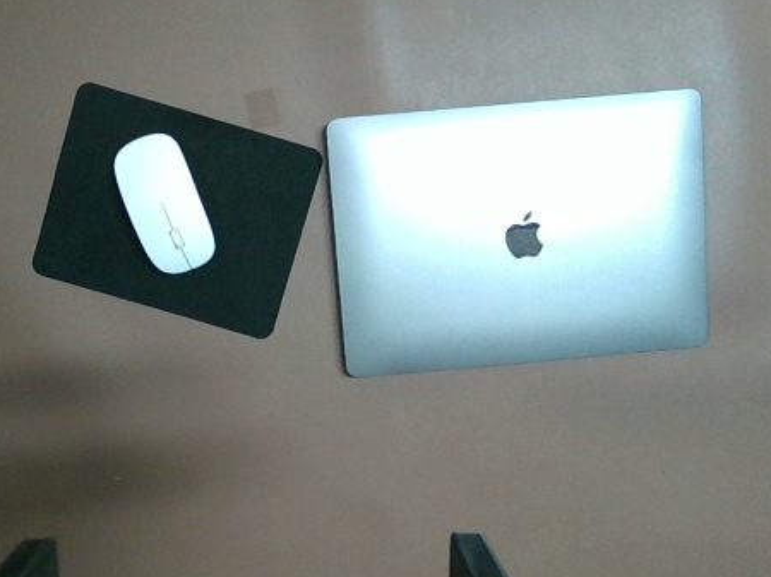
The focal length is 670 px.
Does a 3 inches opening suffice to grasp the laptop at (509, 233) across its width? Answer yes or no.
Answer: no
